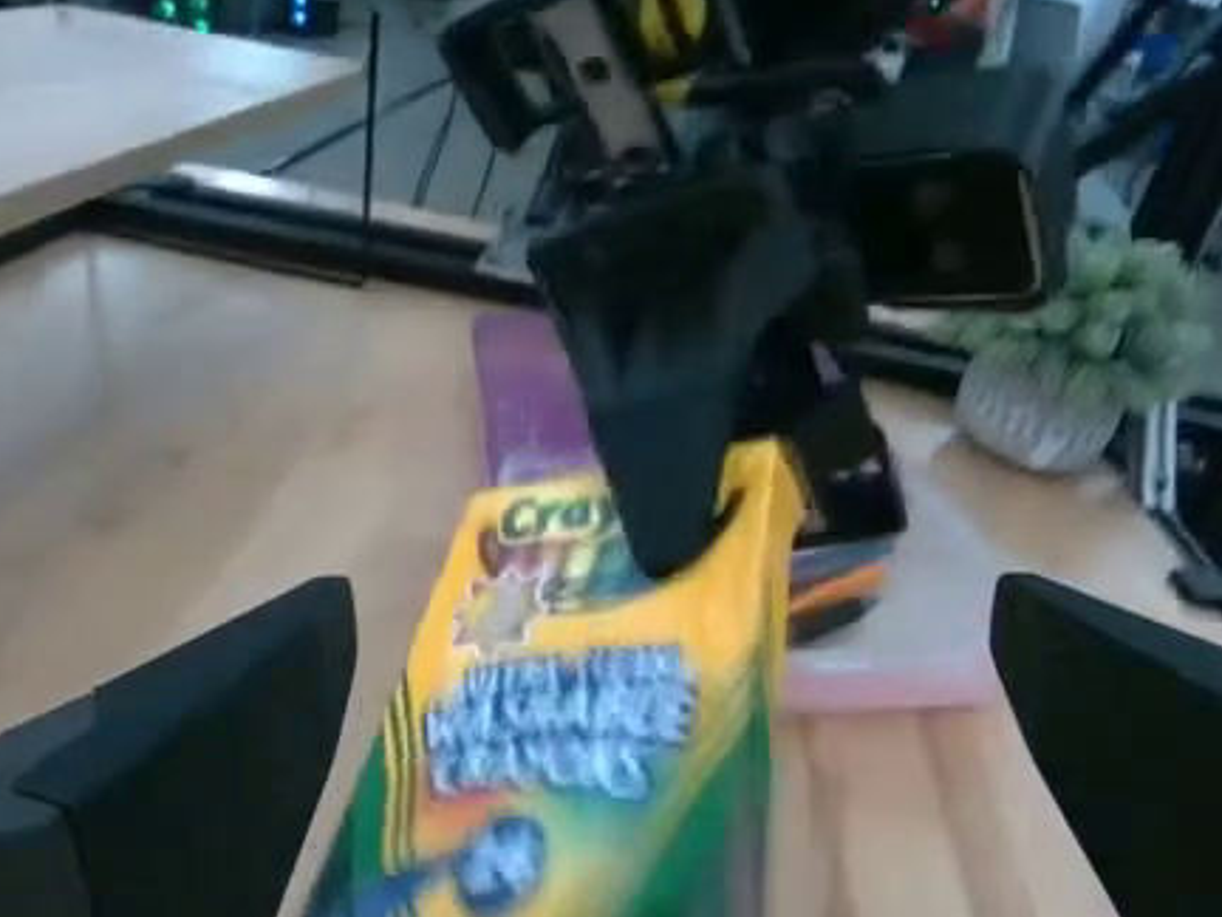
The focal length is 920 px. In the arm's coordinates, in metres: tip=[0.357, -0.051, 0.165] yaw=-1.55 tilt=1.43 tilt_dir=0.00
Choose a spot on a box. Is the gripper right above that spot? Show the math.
Box: at (575, 723)
Spot straight below the gripper: (610, 868)
Gap right in the picture ≈ -0.005 m
Gap up in the picture ≈ 0.025 m
Picture right, in the arm's axes = (cos(yaw), sin(yaw)) = (cos(-1.55), sin(-1.55)) = (0.021, -1.000)
Picture up, in the arm's axes = (-sin(yaw), cos(yaw)) = (1.000, 0.021)
Move = gap right * picture right + gap up * picture up = -0.005 * (0.021, -1.000) + 0.025 * (1.000, 0.021) = (0.025, 0.006) m
New position = tip + move = (0.357, -0.051) + (0.025, 0.006) = (0.382, -0.045) m
Distance to move = sqrt(0.025^2 + 0.006^2) = 0.026 m
Lined up (within 0.02 m)? 0.026 >= 0.02, so no
